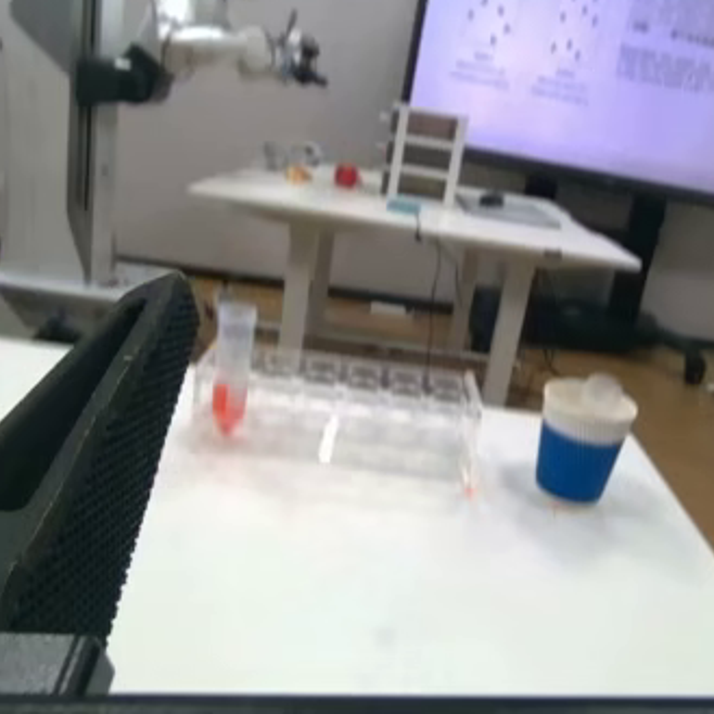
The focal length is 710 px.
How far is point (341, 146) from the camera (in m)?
3.376
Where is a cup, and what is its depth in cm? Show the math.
Position in the image: (587, 409)
Edges: (580, 502), (594, 375)
Apparent span = √((594 - 580)² + (502 - 375)²) = 128 px
True span ≈ 11.0 cm
Distance from the camera = focal length · true span / apparent span = 710 · 11.0 / 128 = 61.0 cm
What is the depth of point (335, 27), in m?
3.191
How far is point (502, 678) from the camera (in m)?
0.408
